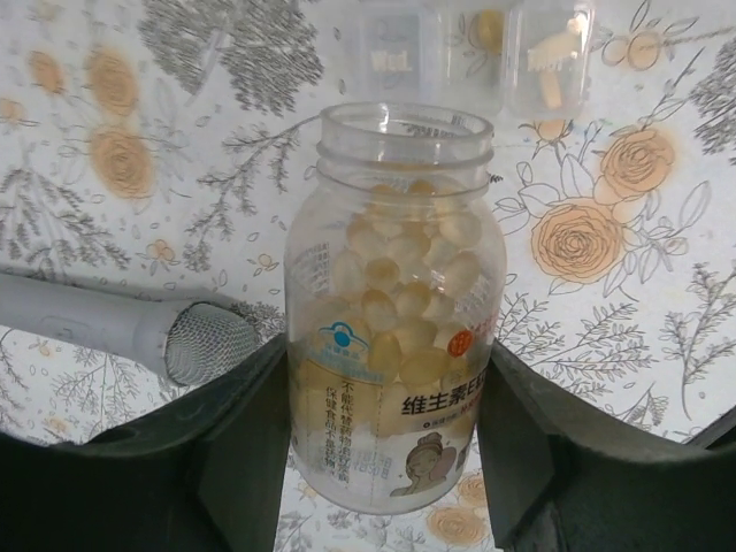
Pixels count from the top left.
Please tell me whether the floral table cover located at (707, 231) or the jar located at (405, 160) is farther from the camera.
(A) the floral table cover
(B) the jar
A
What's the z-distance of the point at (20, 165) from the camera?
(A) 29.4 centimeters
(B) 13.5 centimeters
A
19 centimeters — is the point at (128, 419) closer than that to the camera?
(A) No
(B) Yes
A
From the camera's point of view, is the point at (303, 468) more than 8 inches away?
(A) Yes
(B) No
B
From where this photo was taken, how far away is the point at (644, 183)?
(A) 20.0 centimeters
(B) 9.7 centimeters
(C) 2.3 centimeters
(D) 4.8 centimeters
A
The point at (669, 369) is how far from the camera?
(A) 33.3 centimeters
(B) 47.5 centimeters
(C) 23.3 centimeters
C
